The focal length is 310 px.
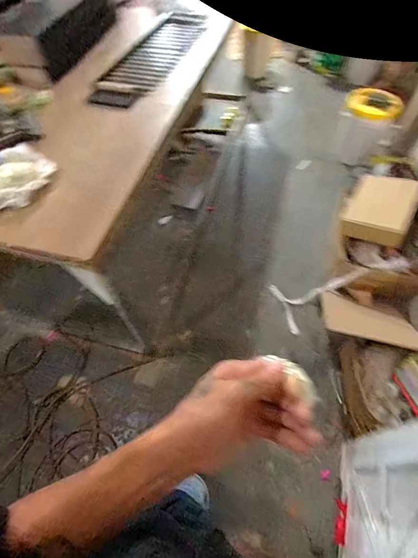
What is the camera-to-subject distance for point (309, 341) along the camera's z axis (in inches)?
64.00

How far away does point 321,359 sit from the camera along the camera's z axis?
1543mm

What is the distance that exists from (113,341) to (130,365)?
0.14 meters

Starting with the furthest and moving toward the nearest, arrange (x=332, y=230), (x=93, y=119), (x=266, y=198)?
1. (x=266, y=198)
2. (x=332, y=230)
3. (x=93, y=119)

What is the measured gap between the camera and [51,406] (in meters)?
1.42

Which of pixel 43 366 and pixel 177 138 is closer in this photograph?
pixel 43 366

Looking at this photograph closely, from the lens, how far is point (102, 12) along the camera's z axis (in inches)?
62.65

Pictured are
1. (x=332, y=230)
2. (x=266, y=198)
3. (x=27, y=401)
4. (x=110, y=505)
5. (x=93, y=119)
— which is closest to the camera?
(x=110, y=505)

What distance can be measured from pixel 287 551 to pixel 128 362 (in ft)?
3.20

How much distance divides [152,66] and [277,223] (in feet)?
3.51

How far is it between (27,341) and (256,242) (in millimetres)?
1380

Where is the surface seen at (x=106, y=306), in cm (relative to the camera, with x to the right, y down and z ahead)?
(-51.0, 13.8, 154.7)

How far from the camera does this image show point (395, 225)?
5.077 ft

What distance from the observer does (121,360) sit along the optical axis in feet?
4.93

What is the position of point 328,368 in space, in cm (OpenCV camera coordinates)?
(58.0, 43.1, 150.2)

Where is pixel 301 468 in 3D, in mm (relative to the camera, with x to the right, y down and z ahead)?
(374, 769, 1258)

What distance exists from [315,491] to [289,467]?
12.0cm

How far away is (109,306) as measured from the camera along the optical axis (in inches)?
60.49

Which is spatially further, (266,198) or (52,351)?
(266,198)

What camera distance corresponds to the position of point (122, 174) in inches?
41.82

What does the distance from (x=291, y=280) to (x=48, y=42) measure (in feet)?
5.67

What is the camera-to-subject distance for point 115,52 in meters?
1.40

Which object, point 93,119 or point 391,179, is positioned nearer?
point 93,119
